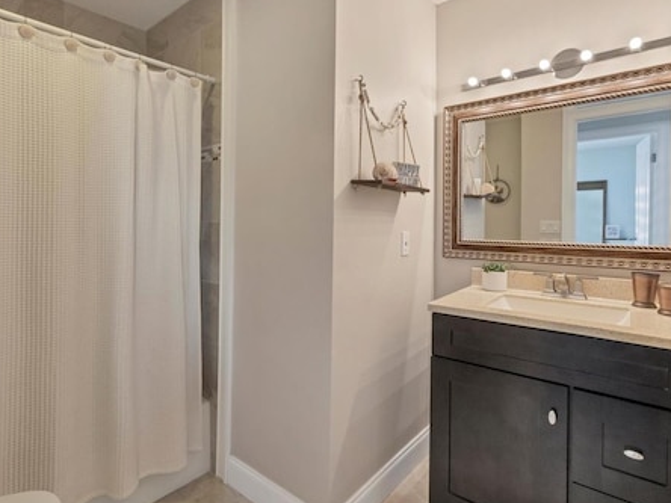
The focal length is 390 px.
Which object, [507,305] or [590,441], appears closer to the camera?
[590,441]

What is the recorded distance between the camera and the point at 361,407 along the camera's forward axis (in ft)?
5.68

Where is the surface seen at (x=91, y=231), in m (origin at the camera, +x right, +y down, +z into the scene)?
(-1.01, -0.08, 1.56)

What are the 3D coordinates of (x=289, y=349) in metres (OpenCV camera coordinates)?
(-0.20, 0.41, 1.68)

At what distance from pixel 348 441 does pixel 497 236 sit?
1.22 m

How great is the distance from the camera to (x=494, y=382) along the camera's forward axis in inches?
60.0

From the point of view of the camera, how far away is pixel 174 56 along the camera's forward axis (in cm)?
216

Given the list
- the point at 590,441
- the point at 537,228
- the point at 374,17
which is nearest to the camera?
the point at 590,441

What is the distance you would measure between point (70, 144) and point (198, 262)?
2.50 feet

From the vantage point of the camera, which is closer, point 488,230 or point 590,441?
point 590,441

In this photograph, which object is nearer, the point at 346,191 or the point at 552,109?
the point at 346,191

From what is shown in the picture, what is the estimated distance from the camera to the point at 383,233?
70.8 inches

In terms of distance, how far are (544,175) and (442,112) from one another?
0.62 m

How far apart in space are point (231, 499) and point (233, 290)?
938 millimetres

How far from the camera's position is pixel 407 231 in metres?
1.98

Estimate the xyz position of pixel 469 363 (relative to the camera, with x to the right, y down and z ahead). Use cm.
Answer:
(50, 42, 157)

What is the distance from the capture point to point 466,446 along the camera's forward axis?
1.60 metres

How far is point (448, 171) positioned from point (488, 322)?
954mm

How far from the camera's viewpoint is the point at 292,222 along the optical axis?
163 centimetres

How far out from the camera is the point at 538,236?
1.96 metres

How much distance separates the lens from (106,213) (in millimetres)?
1590

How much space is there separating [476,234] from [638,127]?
0.80 metres

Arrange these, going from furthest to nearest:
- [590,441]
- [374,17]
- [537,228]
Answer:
[537,228]
[374,17]
[590,441]
